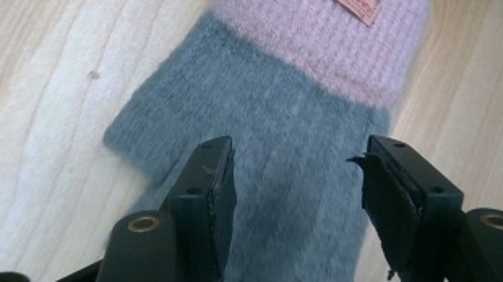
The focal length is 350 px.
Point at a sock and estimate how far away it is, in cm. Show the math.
Pixel: (281, 78)
Edge pixels: (125, 107), (355, 166)
Size in pixels = √((355 - 125)² + (166 - 107)²) = 237 px
True size ≈ 9.9 cm
Depth = focal length · true size / size in pixels = 350 · 9.9 / 237 = 14.6 cm
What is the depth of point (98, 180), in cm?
14.1
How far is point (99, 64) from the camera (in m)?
0.149
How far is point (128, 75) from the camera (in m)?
0.150
